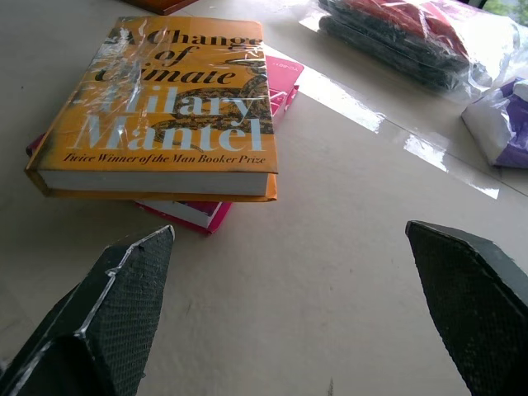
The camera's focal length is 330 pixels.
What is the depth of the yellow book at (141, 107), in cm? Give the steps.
Physical span ~ 13.7 cm
Endpoints: (64, 106), (270, 110)
Apparent span = sqrt((270 - 64)**2 + (110 - 106)**2) = 206 px
Distance from the camera = focal length * physical span / apparent span = 330 * 13.7 / 206 = 21.9 cm
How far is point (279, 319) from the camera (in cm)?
18.6
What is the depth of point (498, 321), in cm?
6.2
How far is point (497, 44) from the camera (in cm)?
36.2
